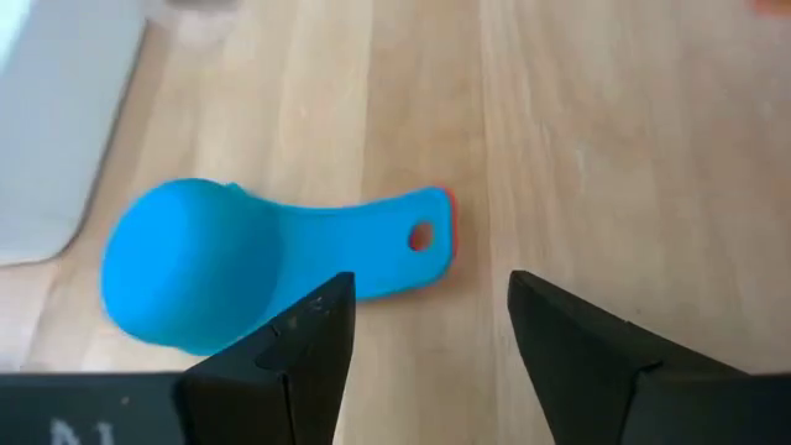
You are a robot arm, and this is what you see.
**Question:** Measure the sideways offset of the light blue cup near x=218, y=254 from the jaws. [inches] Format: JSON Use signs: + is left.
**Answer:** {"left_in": 2.7}

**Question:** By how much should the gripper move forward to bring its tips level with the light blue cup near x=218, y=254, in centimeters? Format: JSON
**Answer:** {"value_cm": 2.4}

